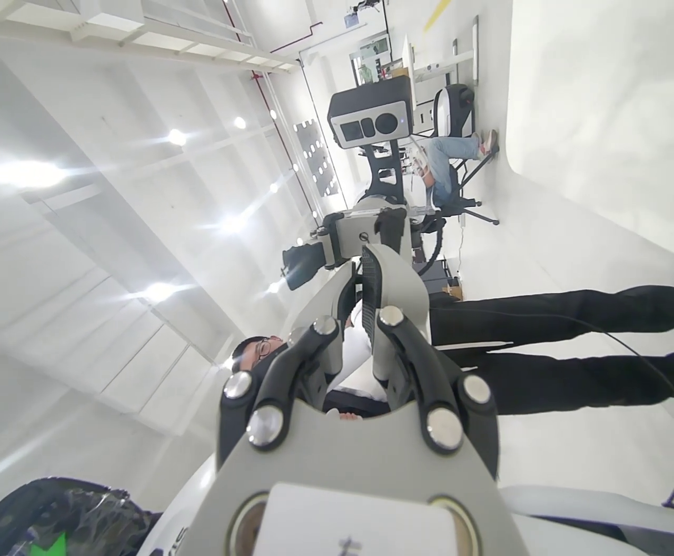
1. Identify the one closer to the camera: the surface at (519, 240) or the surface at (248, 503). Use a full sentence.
Between the surface at (519, 240) and the surface at (248, 503), the one that comes first in depth is the surface at (248, 503).
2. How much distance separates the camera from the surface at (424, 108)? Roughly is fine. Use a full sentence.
The surface at (424, 108) appears at a camera distance of 317 centimeters.
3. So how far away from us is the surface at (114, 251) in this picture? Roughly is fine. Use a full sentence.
The camera is separated from the surface at (114, 251) by 299 centimeters.
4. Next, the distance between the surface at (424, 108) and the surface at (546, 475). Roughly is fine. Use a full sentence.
A straight line from the surface at (424, 108) to the surface at (546, 475) would be 404 centimeters long.
